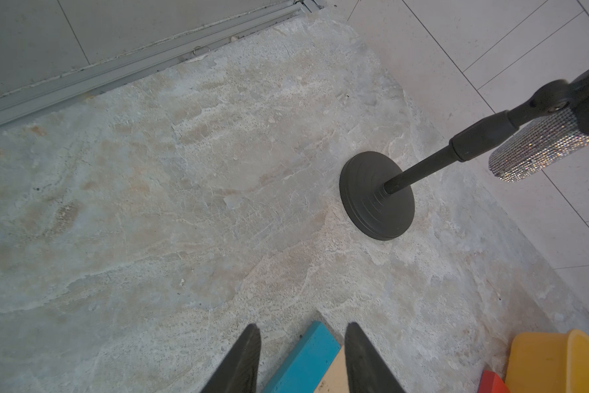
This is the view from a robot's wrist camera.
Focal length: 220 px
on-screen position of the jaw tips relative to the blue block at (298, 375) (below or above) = Above.
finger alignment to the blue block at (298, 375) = Left 4mm and down 110mm.
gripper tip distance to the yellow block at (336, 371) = 133mm.
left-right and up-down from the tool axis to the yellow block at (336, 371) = Right 28mm and down 120mm.
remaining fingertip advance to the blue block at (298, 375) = 40mm.
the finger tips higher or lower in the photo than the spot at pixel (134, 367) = Higher.
